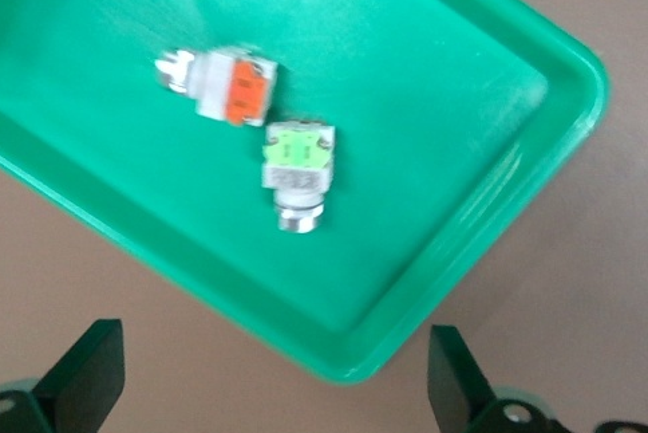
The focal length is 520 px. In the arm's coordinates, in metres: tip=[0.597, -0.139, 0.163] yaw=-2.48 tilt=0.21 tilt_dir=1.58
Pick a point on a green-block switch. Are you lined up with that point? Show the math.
Green-block switch: at (296, 166)
Where the gripper would land: (323, 202)
Gap right in the image ≈ -0.014 m
Gap up in the image ≈ 0.023 m
Image right, in the arm's axes = (cos(yaw), sin(yaw)) = (cos(-2.48), sin(-2.48)) = (-0.789, -0.614)
Image up, in the arm's axes = (-sin(yaw), cos(yaw)) = (0.614, -0.789)
Move = gap right × image right + gap up × image up = -0.014 × (-0.789, -0.614) + 0.023 × (0.614, -0.789) = (0.025, -0.010) m
New position = tip + move = (0.597, -0.139) + (0.025, -0.010) = (0.622, -0.149) m
Distance to move = √(0.025² + (-0.010)²) = 0.027 m
Lined up (within 0.02 m)? 0.027 ≥ 0.02, so no
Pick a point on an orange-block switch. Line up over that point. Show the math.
Orange-block switch: at (222, 83)
Where the gripper would land: (323, 202)
Gap right in the image ≈ -0.053 m
Gap up in the image ≈ 0.070 m
Image right, in the arm's axes = (cos(yaw), sin(yaw)) = (cos(-2.48), sin(-2.48)) = (-0.789, -0.614)
Image up, in the arm's axes = (-sin(yaw), cos(yaw)) = (0.614, -0.789)
Move = gap right × image right + gap up × image up = -0.053 × (-0.789, -0.614) + 0.070 × (0.614, -0.789) = (0.085, -0.023) m
New position = tip + move = (0.597, -0.139) + (0.085, -0.023) = (0.682, -0.162) m
Distance to move = √(0.085² + (-0.023)²) = 0.088 m
Lined up to begin with (within 0.02 m)? 0.088 ≥ 0.02, so no
